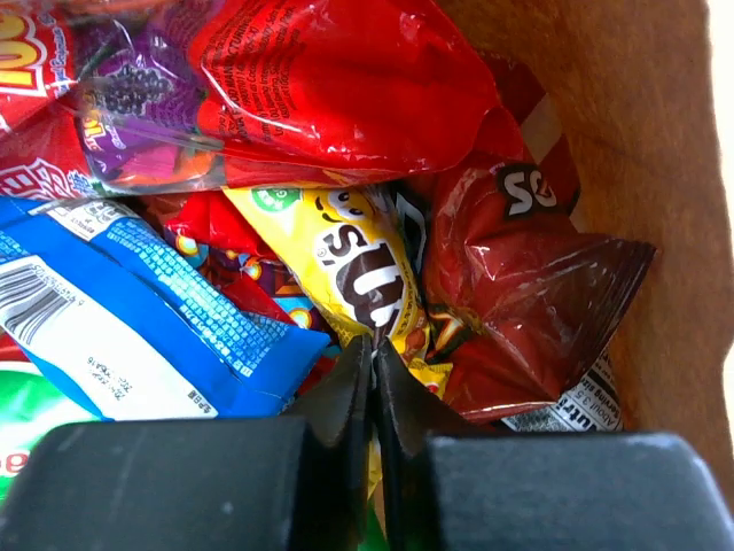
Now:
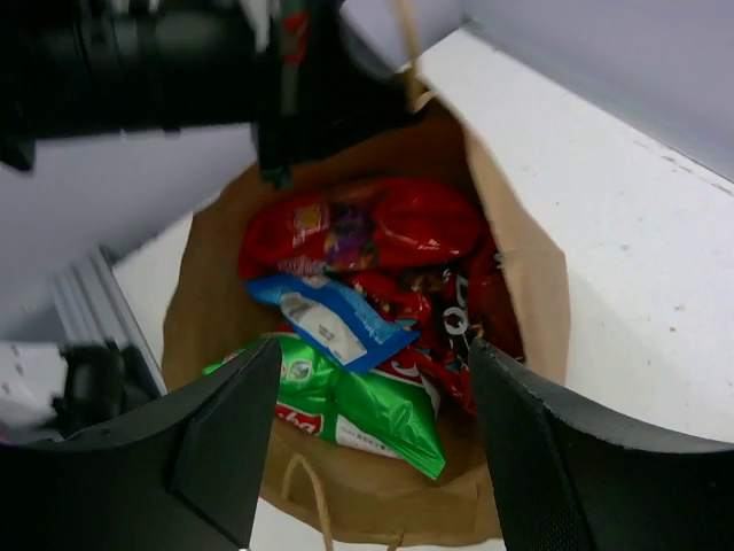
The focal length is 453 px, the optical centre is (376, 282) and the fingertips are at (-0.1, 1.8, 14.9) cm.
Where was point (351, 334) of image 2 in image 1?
[174, 379]
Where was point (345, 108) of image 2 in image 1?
out of view
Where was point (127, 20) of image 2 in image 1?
out of view
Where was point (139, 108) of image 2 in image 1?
out of view
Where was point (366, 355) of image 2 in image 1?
[213, 419]
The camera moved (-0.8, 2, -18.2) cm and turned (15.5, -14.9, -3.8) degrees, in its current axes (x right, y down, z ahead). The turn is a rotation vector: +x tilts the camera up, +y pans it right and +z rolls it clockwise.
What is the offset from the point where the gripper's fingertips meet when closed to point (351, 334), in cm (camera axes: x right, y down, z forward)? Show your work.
In image 1: (174, 379)
Lens distortion: small
With the camera's turn undone = (174, 379) rotated by (-15.5, 14.9, 3.8) degrees = (282, 494)
Disparity in y = 494 - 334 = 160 px
Pixels from centre = 494 - 282 = 212 px
Depth = (focal length × move down - pixels from centre × move ahead) / disparity = (453 × 2 - 212 × (-18.2)) / 160 = (906 - (-3858.4)) / 160 = 4764.4 / 160 = 29.8 cm
Right of the camera = (x - centre x) × depth / focal length = (351 - 376) × 29.8 / 453 = -1.6 cm
Down from the camera = (y - centre y) × depth / focal length = (334 - 282) × 29.8 / 453 = 3.4 cm
From the fingertips = (right, down, depth) - fingertips = (-1.6, 3.4, 29.8) - (-0.1, 1.8, 14.9) = (-1.5, 1.6, 14.9) cm
Would the fingertips close on that exact spot? no
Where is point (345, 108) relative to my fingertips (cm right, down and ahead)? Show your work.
In image 1: out of view, so can't triangulate
Depth ≈ 21.7 cm
Right of the camera = (x - centre x) × depth / focal length = (345 - 376) × 21.7 / 453 = -1.5 cm
Down from the camera = (y - centre y) × depth / focal length = (108 - 282) × 21.7 / 453 = -8.3 cm
From the fingertips = (right, down, depth) - fingertips = (-1.5, -8.3, 21.7) - (-0.1, 1.8, 14.9) = (-1.4, -10.1, 6.8) cm
Would the fingertips close on that exact spot? no
